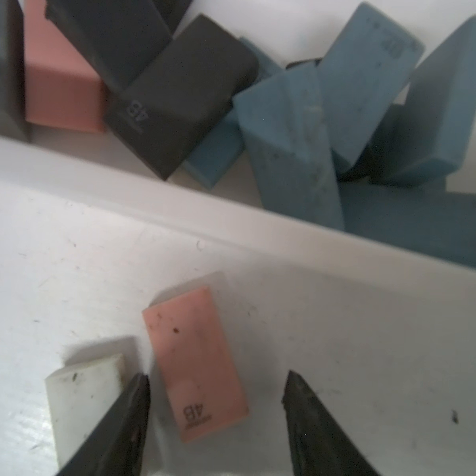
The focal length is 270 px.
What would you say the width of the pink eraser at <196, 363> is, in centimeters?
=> I'd say 2.5 centimeters.
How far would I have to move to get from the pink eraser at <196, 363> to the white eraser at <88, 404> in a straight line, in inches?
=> Roughly 1.5 inches.
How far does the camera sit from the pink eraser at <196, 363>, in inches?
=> The camera is 3.7 inches from the pink eraser at <196, 363>.
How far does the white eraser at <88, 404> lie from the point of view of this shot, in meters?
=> Somewhere near 0.091 meters.
